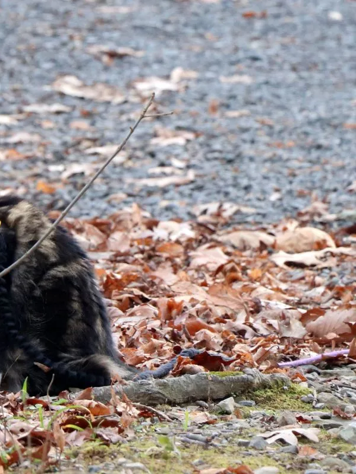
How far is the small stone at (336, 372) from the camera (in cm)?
778.5
